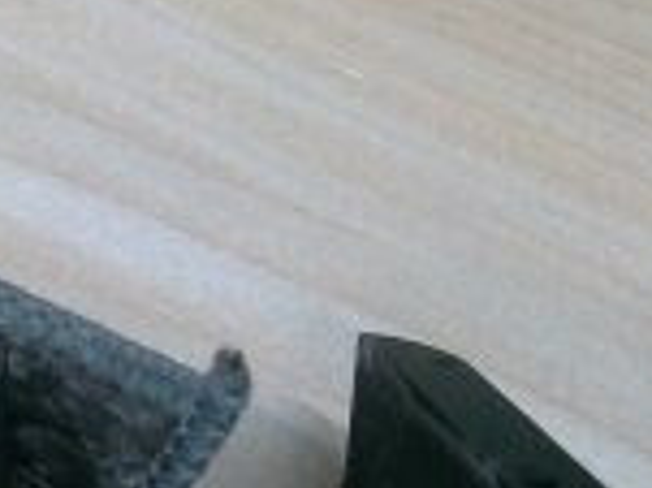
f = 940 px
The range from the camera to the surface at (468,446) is 7.7 cm.
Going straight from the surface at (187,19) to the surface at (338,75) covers 2.4 cm.
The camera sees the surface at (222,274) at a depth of 12.3 cm.
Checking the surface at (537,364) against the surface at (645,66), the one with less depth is the surface at (537,364).
